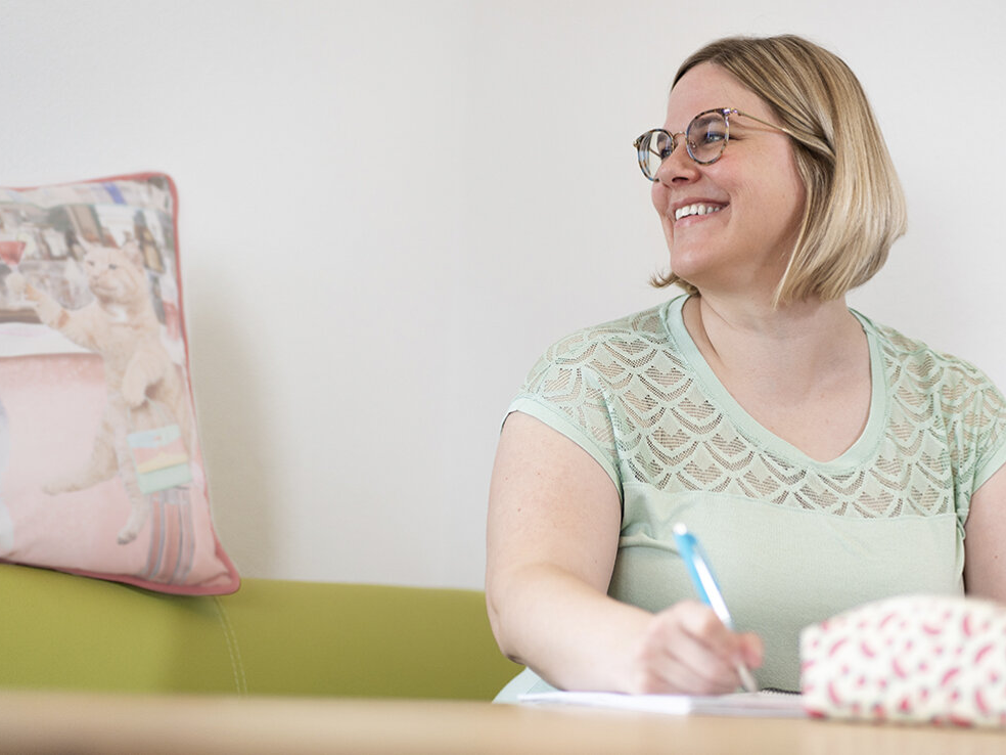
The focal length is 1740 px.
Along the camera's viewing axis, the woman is 1.6 m out.
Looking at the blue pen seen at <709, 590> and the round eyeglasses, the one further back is the round eyeglasses.
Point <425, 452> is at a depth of 2.1 m.
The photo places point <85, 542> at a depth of 1.4 m.
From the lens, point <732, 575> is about 1.5 m away.
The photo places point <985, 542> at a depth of 1.6 m.
